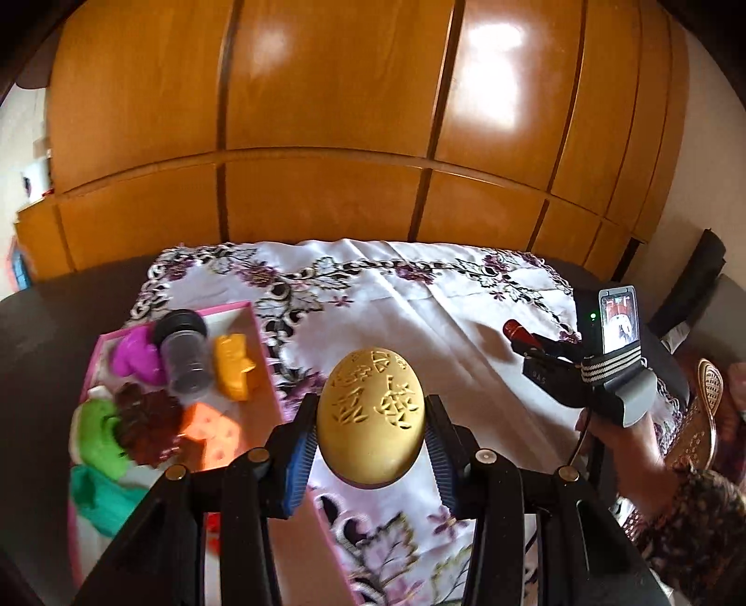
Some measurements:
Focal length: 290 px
(1) Which is nearer the left edge of the frame, the yellow carved egg @ x=371, y=407 or the orange block @ x=218, y=434?
Solution: The orange block
(2) If the photo is rotated 90 degrees clockwise, which ends up farther right: the yellow carved egg @ x=371, y=407 or the purple stitched flower @ x=446, y=522?
Solution: The yellow carved egg
(3) For the purple stitched flower @ x=446, y=522 to have a smaller x coordinate than the orange block @ x=218, y=434, which way must the x-axis increase across the image: left or right?
Solution: Left
(4) Using top-left origin pixel coordinates, which of the purple stitched flower @ x=446, y=522 or the yellow carved egg @ x=371, y=407 has the minimum vertical coordinate?
Solution: The yellow carved egg
(5) If you ran a tape measure from the lens to each object, which of the yellow carved egg @ x=371, y=407 or the orange block @ x=218, y=434 would give the smaller reading?
Solution: The yellow carved egg
